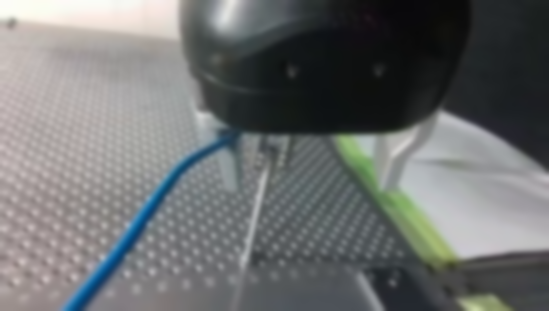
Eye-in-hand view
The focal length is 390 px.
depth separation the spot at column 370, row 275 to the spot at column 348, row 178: 0.16 m.
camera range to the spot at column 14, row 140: 0.45 m.
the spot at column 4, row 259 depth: 0.32 m.
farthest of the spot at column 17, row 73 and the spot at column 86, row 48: The spot at column 86, row 48.
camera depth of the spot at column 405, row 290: 0.38 m.
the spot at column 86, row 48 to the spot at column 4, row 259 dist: 0.51 m.
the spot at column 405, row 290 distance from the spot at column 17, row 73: 0.61 m.
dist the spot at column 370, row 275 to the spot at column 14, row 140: 0.42 m.
